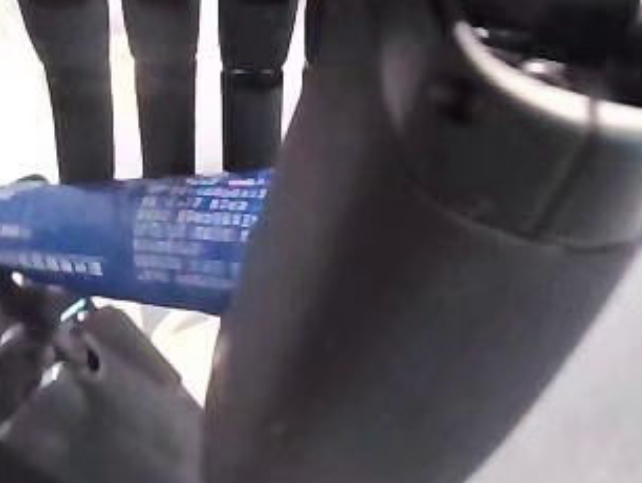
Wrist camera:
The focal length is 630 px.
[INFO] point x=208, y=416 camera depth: 89 millimeters
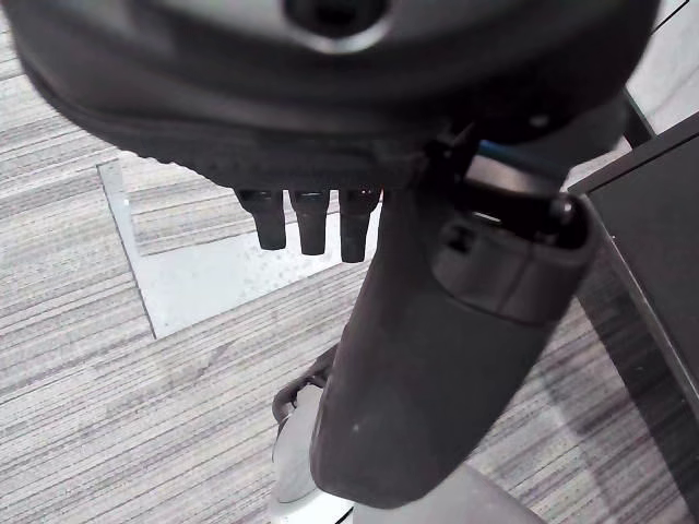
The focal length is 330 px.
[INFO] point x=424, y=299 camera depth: 62 millimeters
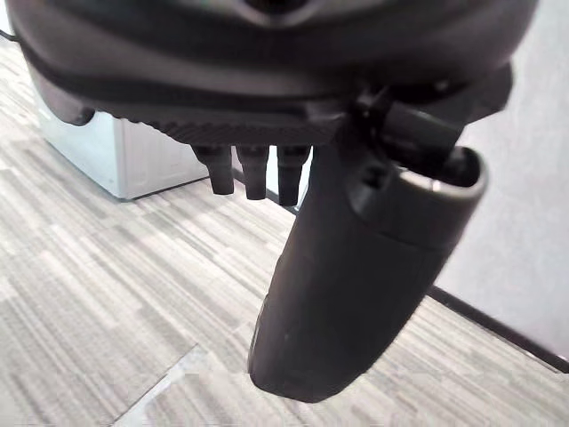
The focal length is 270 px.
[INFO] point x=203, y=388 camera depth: 619 millimeters
